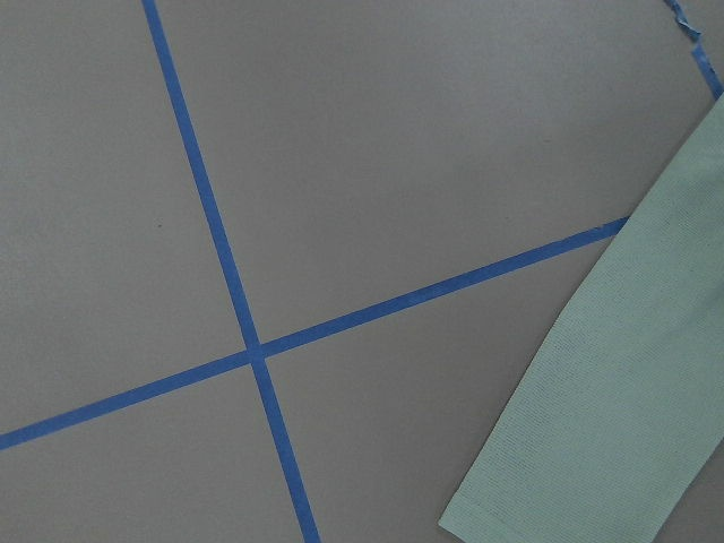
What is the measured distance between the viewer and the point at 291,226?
0.39 metres

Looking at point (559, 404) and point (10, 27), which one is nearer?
point (559, 404)

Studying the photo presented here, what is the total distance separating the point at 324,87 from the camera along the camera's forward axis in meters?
0.41

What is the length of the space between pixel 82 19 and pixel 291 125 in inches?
7.66

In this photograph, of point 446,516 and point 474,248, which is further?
point 474,248

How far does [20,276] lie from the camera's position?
379mm

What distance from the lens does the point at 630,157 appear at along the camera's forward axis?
395mm

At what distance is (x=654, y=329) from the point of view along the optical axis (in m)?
0.37

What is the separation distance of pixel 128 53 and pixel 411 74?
223 mm

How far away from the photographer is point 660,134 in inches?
15.71

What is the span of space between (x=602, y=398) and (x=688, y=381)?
61 mm

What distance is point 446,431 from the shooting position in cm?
35.6

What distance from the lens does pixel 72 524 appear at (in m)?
0.35

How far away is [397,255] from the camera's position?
0.38 metres

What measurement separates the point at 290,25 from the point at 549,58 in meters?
0.21

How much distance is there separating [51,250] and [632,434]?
0.43m

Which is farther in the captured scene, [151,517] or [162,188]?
[162,188]

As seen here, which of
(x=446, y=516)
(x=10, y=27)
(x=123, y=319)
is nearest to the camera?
(x=446, y=516)

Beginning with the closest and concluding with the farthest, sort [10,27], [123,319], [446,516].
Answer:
[446,516], [123,319], [10,27]

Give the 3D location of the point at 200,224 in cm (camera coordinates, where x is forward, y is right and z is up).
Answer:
(38.6, -11.9, 3.7)

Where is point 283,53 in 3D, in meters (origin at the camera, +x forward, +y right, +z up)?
(0.414, -0.062, 0.174)

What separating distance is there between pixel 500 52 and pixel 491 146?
8.0 cm

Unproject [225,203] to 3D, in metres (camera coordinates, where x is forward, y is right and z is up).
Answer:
(0.389, -0.101, 0.053)
